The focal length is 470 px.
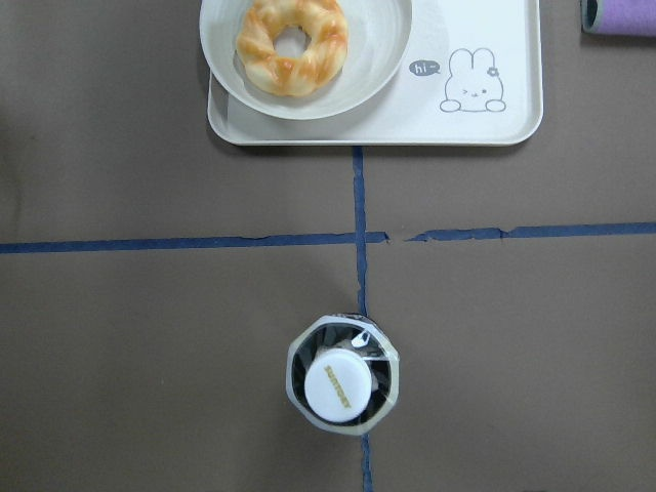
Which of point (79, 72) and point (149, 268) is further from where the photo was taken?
point (79, 72)

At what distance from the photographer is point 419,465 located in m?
0.401

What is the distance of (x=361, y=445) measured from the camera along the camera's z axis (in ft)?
1.334

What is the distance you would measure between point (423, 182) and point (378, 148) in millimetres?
53

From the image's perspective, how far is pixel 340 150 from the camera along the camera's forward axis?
17.52 inches

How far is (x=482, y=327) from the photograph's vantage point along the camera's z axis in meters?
0.415

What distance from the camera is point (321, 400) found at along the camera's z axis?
212 mm

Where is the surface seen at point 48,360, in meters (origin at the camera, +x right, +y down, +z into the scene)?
(-0.258, 0.107, 0.436)

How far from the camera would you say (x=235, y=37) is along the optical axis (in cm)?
45.7

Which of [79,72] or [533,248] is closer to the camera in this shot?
[533,248]

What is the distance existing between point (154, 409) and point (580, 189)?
43.0cm

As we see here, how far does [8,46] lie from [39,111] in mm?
83

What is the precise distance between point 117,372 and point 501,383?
341 mm

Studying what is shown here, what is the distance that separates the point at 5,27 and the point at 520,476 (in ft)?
2.154

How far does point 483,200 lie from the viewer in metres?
0.430

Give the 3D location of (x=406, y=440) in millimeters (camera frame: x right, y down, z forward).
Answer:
(66, 167, 405)

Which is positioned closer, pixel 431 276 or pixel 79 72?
pixel 431 276

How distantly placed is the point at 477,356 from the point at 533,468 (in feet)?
0.332

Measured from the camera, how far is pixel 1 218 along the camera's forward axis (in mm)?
458

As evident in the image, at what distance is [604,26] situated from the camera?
427 millimetres

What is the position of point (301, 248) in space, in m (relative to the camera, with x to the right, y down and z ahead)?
(-0.025, 0.004, 0.435)
